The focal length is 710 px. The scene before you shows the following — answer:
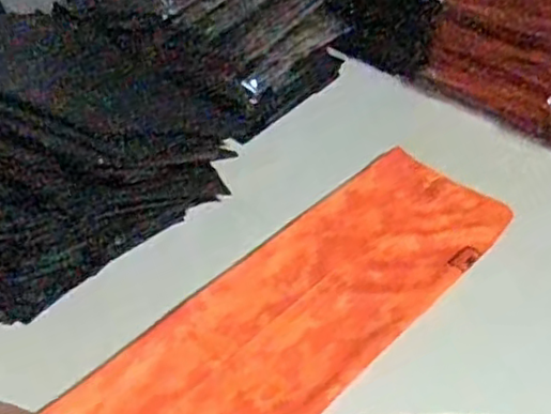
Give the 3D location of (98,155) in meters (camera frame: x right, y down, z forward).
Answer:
(-0.128, -0.037, 0.517)

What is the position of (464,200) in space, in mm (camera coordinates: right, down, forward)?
(148, -4, 567)

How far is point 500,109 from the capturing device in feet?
2.146

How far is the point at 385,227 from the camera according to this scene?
1.794ft

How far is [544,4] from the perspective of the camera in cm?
59.8

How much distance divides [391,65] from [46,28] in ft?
1.032

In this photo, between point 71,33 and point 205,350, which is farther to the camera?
point 71,33

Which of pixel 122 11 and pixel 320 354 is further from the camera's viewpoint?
pixel 122 11

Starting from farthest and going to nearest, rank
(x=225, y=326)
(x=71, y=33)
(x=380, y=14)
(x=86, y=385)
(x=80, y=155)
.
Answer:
1. (x=380, y=14)
2. (x=71, y=33)
3. (x=80, y=155)
4. (x=225, y=326)
5. (x=86, y=385)

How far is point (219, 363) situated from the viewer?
1.441 ft

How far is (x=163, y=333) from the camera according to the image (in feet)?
1.475

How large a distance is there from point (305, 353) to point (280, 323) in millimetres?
29

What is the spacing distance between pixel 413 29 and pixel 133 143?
291 mm

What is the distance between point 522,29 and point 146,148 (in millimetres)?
330

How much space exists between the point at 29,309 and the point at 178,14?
0.946ft

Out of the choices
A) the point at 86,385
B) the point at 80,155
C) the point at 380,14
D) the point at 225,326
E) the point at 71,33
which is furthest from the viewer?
the point at 380,14

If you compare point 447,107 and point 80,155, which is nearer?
point 80,155

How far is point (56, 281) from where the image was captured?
0.474 m

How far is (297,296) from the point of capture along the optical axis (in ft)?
1.609

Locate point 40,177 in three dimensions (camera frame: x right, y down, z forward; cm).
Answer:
(-16.3, -2.1, 49.1)

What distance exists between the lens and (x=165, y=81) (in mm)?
598

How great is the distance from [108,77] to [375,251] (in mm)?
252

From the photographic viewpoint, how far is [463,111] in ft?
2.208
